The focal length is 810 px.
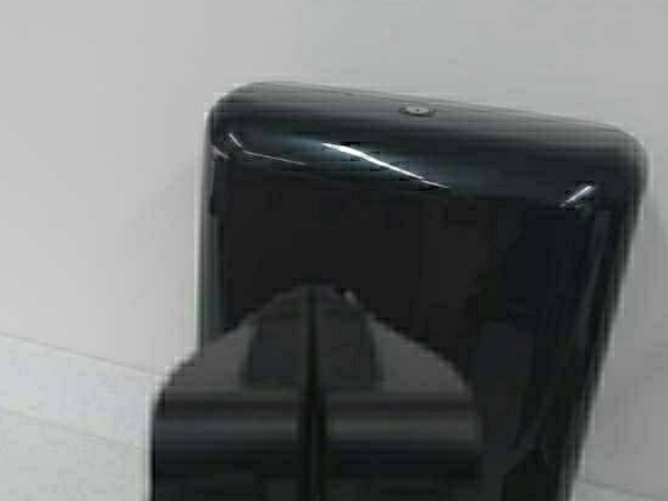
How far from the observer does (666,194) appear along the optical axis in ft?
2.100

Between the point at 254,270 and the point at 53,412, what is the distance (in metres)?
0.447

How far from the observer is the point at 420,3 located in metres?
0.655

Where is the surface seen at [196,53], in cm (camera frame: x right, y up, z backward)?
(-12.2, 17.4, -72.4)

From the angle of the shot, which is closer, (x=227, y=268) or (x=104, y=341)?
(x=227, y=268)

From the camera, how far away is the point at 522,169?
520 millimetres

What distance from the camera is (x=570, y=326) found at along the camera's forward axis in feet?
1.760

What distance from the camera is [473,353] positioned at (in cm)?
54.4

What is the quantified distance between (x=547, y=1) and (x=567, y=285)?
0.234m

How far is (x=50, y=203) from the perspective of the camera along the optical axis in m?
0.821

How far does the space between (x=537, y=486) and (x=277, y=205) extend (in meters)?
0.271

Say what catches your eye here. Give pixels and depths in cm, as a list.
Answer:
- black dispenser (420, 235): 53.3 cm

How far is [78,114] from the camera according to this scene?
0.779 meters

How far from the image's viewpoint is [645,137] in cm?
63.3

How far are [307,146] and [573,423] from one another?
26.7 cm

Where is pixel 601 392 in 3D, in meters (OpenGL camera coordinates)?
(0.230, -0.122, -0.697)

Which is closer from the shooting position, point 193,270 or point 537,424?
point 537,424

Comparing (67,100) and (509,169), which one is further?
(67,100)
